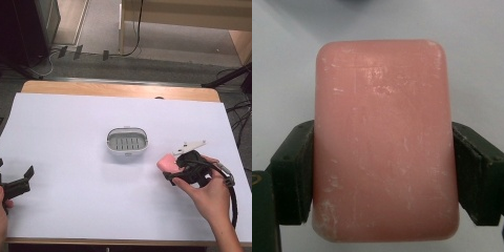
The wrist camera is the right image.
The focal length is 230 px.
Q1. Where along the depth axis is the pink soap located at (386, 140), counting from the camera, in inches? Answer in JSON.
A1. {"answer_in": 3}

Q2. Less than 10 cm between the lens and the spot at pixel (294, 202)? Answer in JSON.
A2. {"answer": true}

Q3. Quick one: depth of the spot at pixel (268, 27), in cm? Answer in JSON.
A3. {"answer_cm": 16}

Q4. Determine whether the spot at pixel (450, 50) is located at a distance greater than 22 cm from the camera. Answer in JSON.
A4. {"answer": false}

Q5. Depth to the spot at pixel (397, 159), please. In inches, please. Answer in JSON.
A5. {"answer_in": 3}

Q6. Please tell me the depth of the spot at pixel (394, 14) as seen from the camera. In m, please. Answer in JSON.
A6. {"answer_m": 0.17}

